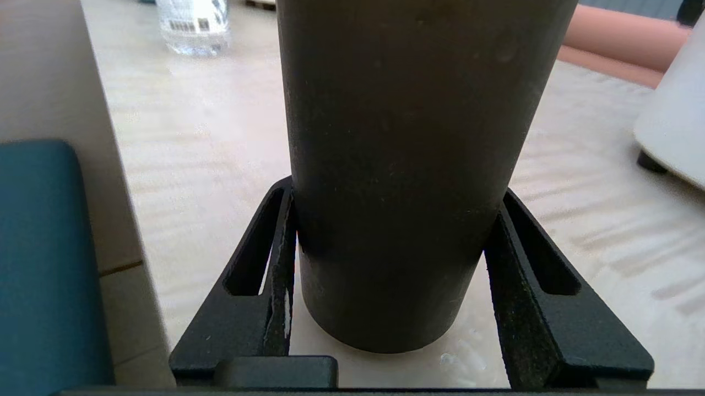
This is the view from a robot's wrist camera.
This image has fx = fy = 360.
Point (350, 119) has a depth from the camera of 6.1cm.
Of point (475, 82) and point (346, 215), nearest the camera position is point (475, 82).
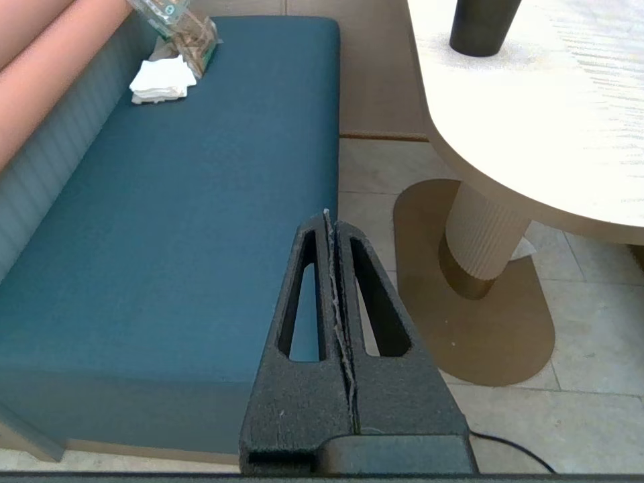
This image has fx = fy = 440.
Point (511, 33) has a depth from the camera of 54.0cm.
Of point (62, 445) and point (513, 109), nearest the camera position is point (513, 109).
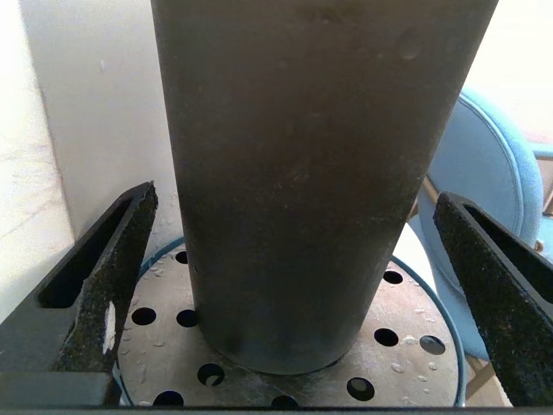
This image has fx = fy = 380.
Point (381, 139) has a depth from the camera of 6.4cm.
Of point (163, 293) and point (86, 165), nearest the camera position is point (86, 165).
